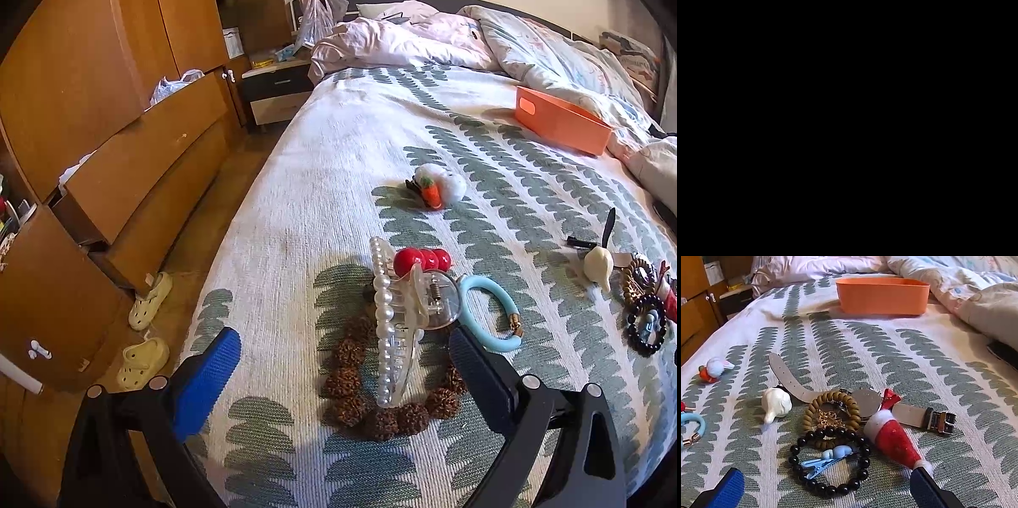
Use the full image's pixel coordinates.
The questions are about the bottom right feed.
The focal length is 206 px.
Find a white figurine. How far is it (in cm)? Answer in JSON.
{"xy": [775, 403], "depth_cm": 20.6}
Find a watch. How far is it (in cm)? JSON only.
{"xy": [870, 400], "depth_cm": 19.6}
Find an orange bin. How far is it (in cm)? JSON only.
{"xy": [882, 296], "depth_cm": 33.9}
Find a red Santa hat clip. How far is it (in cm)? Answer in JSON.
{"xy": [892, 436], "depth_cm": 15.2}
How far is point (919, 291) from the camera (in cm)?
32.1
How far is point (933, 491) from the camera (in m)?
0.08
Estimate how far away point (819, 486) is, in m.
0.15
